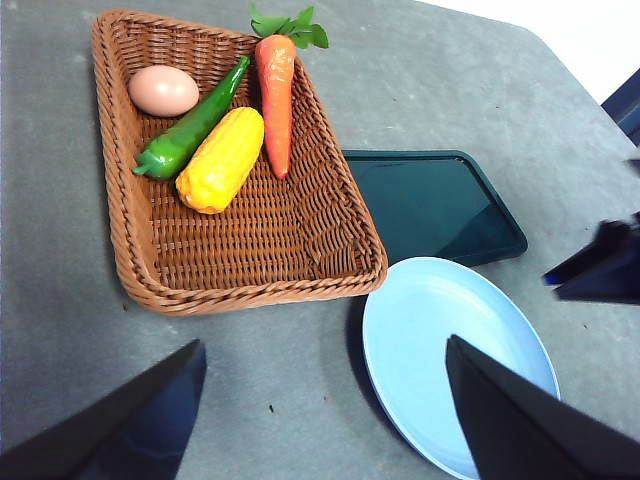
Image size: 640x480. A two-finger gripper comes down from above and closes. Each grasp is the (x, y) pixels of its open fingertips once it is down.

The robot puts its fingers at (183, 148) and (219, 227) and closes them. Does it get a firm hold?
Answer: No

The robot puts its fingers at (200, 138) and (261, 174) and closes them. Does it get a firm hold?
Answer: Yes

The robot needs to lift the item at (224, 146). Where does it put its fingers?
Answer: [[188, 154], [253, 185]]

